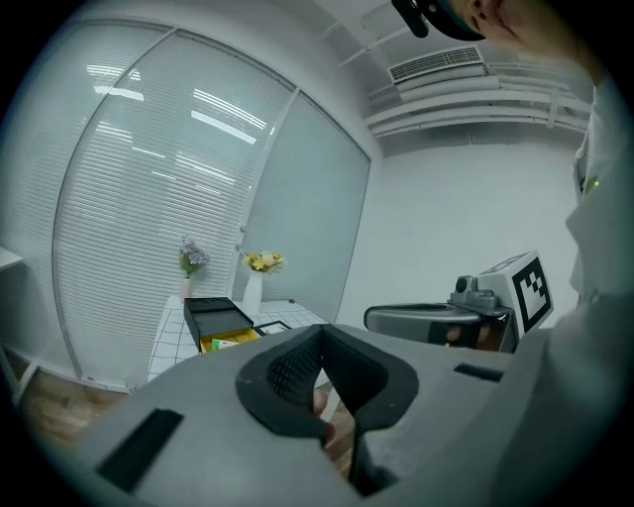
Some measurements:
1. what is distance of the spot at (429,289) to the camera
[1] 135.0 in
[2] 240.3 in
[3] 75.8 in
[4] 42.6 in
4
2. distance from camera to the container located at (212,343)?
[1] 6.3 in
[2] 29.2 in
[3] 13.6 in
3
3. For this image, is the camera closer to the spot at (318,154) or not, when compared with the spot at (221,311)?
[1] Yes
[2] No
2
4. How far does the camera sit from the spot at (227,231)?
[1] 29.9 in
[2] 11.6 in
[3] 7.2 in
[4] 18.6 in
1
